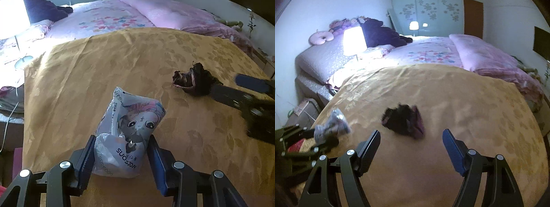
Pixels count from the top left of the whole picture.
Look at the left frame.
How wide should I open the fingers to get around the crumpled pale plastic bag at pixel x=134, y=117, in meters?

0.041 m

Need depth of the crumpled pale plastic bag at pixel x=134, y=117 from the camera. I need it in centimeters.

11.5 cm

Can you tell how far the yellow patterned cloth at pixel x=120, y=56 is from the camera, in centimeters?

23.9 cm

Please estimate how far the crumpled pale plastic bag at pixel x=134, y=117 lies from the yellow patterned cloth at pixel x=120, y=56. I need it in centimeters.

15.8 cm

